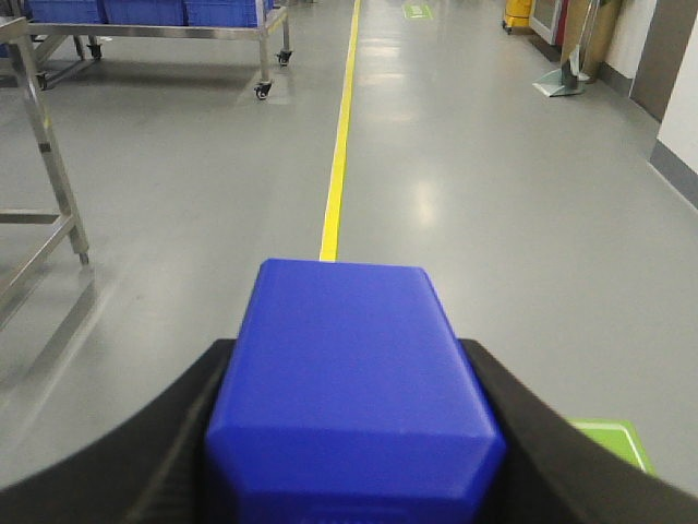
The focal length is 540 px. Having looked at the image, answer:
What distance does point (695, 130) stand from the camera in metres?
2.172

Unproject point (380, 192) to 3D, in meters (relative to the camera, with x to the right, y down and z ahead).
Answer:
(0.133, -0.218, 2.264)

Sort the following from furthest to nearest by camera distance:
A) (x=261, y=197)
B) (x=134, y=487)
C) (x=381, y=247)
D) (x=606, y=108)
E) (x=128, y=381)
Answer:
(x=606, y=108) → (x=261, y=197) → (x=381, y=247) → (x=128, y=381) → (x=134, y=487)

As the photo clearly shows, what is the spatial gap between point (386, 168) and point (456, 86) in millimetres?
1299

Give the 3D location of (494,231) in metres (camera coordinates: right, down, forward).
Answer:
(0.545, -0.047, 2.013)

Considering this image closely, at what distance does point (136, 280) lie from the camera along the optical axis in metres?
1.749

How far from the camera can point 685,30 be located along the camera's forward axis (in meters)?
2.650

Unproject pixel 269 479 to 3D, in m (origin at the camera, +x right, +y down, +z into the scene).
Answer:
(-0.012, 0.035, 0.081)

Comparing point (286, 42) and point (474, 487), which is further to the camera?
point (286, 42)

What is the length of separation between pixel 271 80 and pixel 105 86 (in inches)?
41.78

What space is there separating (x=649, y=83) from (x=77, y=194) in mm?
2952

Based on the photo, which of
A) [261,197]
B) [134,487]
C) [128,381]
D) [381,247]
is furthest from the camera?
[261,197]

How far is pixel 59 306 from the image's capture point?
5.373 ft

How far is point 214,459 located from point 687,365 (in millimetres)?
1691

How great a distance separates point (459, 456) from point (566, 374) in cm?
148.7

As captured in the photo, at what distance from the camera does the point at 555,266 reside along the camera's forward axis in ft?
6.013

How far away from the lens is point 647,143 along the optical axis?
2.712 metres

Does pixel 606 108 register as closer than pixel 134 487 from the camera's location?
No

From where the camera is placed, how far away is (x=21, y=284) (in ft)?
4.849

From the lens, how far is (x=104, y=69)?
369.2cm

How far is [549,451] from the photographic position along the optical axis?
79mm

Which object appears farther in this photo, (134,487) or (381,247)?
(381,247)

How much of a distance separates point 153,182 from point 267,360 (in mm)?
2372
